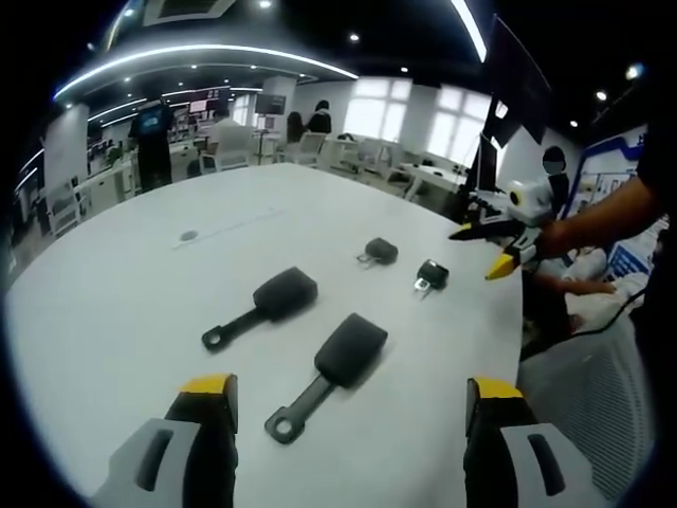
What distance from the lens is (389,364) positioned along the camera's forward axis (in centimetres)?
23.6

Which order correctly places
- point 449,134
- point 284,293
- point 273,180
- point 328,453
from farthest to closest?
point 449,134 → point 273,180 → point 284,293 → point 328,453

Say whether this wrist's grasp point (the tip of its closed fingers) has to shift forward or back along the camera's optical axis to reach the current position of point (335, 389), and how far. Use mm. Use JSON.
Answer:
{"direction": "forward", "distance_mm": 85}

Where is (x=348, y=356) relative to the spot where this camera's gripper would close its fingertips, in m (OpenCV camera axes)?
(-0.003, 0.024, 0.093)

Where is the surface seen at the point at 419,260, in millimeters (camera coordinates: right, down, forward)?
(144, -22, 439)

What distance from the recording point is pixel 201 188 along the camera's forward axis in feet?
2.08

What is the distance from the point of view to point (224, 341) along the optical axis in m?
0.21

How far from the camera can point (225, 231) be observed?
414 millimetres

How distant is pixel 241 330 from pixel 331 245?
25.1cm

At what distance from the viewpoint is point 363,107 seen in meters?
4.08

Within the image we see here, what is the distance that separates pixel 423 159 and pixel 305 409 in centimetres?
438.7

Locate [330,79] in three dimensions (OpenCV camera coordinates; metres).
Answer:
(-0.452, -4.851, 4.109)

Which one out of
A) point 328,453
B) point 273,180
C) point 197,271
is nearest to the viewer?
point 328,453

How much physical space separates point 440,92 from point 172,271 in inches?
195.89

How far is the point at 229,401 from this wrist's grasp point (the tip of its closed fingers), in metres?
0.07

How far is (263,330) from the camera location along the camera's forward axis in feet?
0.80

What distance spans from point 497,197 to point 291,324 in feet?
3.03

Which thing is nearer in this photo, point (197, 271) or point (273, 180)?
point (197, 271)

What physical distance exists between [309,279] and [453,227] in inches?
22.52

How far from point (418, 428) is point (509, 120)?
1.98 m

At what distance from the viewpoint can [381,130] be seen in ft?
13.42

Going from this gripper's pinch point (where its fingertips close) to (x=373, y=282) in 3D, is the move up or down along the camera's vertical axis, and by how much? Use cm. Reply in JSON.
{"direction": "up", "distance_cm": 4.2}

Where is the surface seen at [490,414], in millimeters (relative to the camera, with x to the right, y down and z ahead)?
(56, 57, 62)

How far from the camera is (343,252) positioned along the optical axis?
417 millimetres

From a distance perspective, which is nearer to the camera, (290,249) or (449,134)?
(290,249)

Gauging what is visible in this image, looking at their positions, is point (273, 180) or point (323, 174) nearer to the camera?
point (273, 180)

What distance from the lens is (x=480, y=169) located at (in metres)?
0.65
